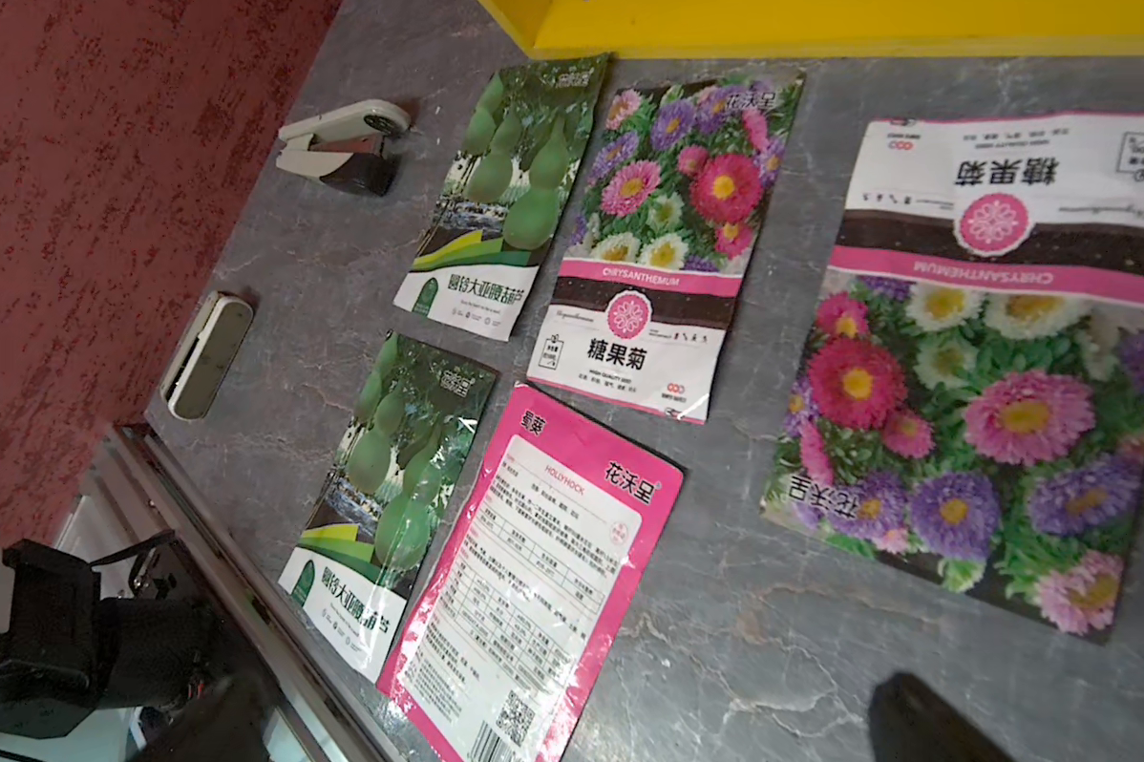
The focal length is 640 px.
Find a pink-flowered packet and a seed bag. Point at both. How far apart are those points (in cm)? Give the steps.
Pink-flowered packet: at (524, 603), depth ≈ 31.9 cm
Seed bag: at (963, 444), depth ≈ 23.3 cm
Difference in the image plane ≈ 18.4 cm
Depth difference = 31.9 − 23.3 = 8.6 cm
Total distance = √(difference in the image plane² + depth difference²) = √(18.4² + 8.6²) = 20.3 cm
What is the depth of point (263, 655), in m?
0.42
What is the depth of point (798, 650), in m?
0.24
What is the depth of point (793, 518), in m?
0.26
